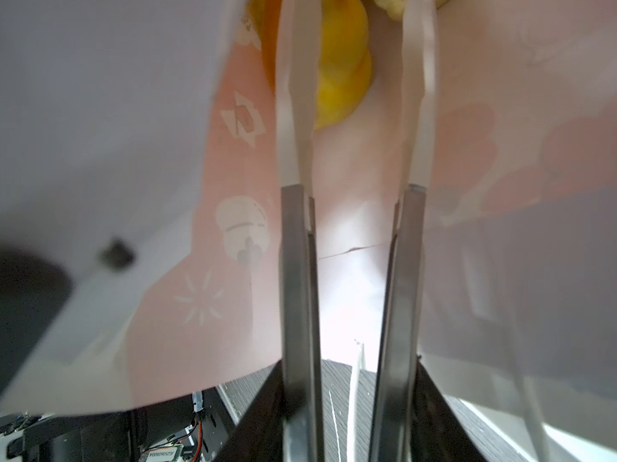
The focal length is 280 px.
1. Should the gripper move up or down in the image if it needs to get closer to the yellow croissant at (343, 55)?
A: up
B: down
A: up
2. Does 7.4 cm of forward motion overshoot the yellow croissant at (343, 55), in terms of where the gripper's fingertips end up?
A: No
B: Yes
A: No
